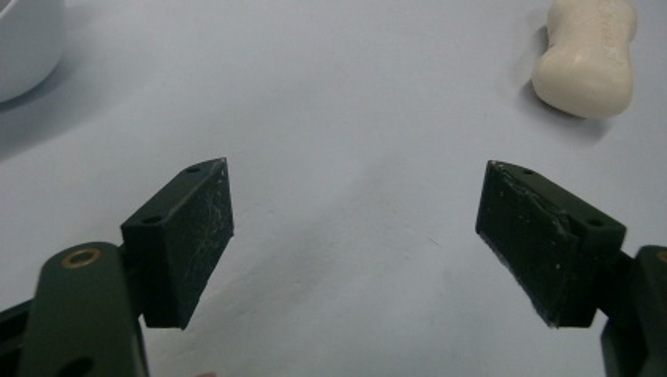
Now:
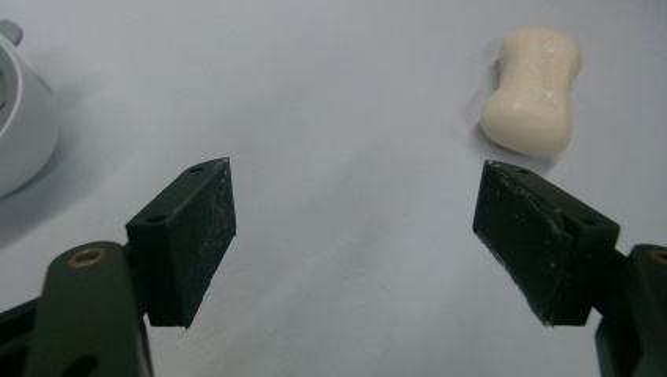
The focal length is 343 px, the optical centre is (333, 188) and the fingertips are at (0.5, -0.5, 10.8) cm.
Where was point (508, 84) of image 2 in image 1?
[565, 40]
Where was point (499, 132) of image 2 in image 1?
[552, 92]
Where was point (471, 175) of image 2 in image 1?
[516, 139]
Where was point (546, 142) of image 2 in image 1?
[605, 101]
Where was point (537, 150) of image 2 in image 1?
[594, 111]
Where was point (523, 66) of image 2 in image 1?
[581, 23]
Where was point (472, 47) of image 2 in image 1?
[515, 15]
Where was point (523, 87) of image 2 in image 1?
[583, 42]
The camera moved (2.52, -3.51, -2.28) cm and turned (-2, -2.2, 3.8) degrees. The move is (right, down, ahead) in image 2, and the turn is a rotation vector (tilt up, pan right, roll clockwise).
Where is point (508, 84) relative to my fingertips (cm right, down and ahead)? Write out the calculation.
Same point in image 1: (565, 40)
Lens distortion: small
Corrected for the turn = (565, 40) rotated by (2, 2.2, -3.8) degrees = (578, 5)
Shift in y = 5 − 84 = -79 px
Pixels from centre = 5 − 188 = -183 px
Depth = (focal length × move down − pixels from centre × move ahead) ÷ shift = (343 × (-3.51) − (-183) × (-2.28)) ÷ (-79) = (-1203.93 − 417.24) ÷ (-79) = -1621.17 ÷ (-79) = 20.5 cm
Right of the camera ≈ 10.6 cm
Down from the camera ≈ -6.3 cm
Offset = (right, down, depth) − fingertips = (10.6, -6.3, 20.5) − (0.5, -0.5, 10.8) = (10.1, -5.8, 9.7) cm
Is that point where the fingertips would close? no
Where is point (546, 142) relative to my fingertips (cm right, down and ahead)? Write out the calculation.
Same point in image 1: (605, 101)
Lens distortion: small
Corrected for the turn = (605, 101) rotated by (2, 2.2, -3.8) degrees = (623, 66)
Shift in x = 623 − 546 = 77 px
Pixels from centre = 623 − 333 = 290 px
Depth = (focal length × move right − pixels from centre × move ahead) ÷ shift = (343 × 2.52 − 290 × (-2.28)) ÷ 77 = (864.36 − (-661.2)) ÷ 77 = 1525.56 ÷ 77 = 19.8 cm
Right of the camera ≈ 12.5 cm
Down from the camera ≈ -2.7 cm
Offset = (right, down, depth) − fingertips = (12.5, -2.7, 19.8) − (0.5, -0.5, 10.8) = (12.0, -2.2, 9.0) cm
Is that point where the fingertips would close? no
